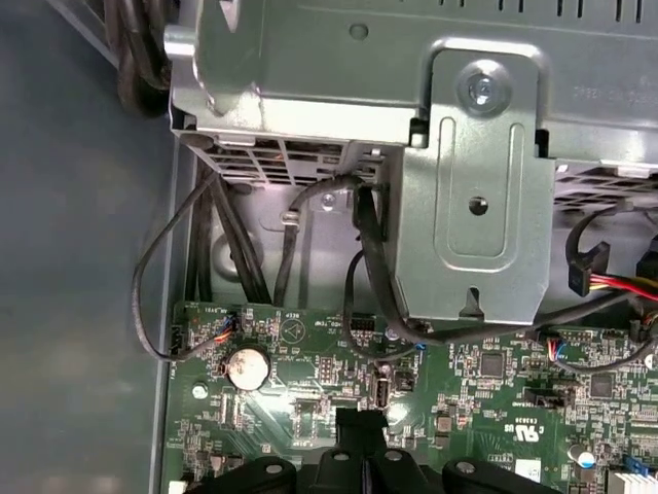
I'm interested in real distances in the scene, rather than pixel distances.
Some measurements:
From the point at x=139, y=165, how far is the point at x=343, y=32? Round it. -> 0.09 m
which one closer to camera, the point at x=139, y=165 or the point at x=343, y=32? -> the point at x=343, y=32
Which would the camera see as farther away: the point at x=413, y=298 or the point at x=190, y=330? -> the point at x=190, y=330
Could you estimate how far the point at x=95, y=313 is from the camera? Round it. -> 0.14 m
